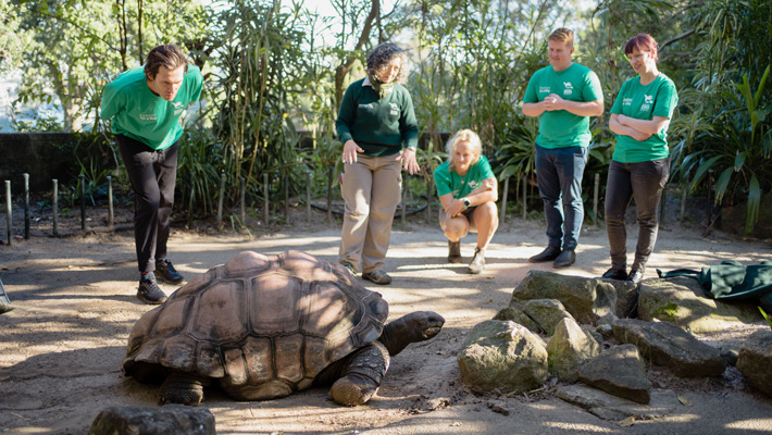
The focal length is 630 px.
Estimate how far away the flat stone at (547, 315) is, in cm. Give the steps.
Endpoints: (524, 303), (553, 333)
True size ≈ 24.9 cm
Size in the image = √((553 - 524)² + (333 - 303)²) = 42 px
Depth = focal length × true size / size in the image = 630 × 24.9 / 42 = 373.5 cm
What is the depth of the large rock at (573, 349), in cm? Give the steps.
Endpoints: (585, 329), (551, 374)
True size ≈ 28.6 cm
Size in the image = √((585 - 551)² + (374 - 329)²) = 56 px
Depth = focal length × true size / size in the image = 630 × 28.6 / 56 = 321.8 cm
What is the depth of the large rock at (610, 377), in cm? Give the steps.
Endpoints: (577, 373), (647, 374)
True size ≈ 32.5 cm
Size in the image = √((647 - 577)² + (374 - 373)²) = 70 px
Depth = focal length × true size / size in the image = 630 × 32.5 / 70 = 292.5 cm
